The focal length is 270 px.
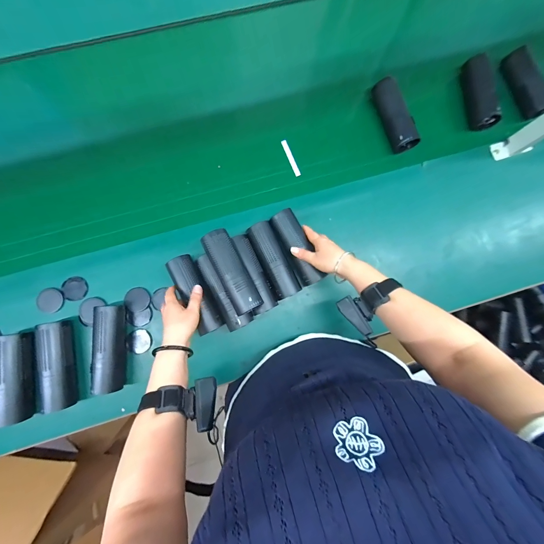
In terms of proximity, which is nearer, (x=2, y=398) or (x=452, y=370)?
(x=452, y=370)

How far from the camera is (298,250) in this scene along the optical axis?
0.521m

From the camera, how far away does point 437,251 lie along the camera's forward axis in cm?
62.0

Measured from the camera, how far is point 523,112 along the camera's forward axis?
0.672m

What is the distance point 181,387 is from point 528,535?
1.189 feet

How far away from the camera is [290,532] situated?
158mm

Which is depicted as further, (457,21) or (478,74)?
(457,21)

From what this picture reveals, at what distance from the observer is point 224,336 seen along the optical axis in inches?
24.04

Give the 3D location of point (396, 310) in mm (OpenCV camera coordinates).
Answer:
(183, 57, 393)

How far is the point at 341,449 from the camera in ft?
0.636

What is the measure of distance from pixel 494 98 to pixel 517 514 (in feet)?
2.620

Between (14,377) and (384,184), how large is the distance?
858 millimetres

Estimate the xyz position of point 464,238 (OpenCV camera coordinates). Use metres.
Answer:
(0.446, -0.078, 0.617)

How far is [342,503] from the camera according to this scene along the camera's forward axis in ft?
0.543

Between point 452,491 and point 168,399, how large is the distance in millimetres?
321

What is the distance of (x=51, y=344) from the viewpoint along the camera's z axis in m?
0.505

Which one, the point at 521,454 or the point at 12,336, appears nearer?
the point at 521,454

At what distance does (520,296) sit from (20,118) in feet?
6.903

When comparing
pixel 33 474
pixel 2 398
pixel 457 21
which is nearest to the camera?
pixel 2 398

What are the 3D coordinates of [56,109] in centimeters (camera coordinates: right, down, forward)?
(-89.9, -67.6, 111.2)

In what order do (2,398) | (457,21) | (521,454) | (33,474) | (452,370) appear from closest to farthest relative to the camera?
(521,454)
(452,370)
(2,398)
(33,474)
(457,21)

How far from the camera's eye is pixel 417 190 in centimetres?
61.2

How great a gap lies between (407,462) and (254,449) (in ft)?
0.353
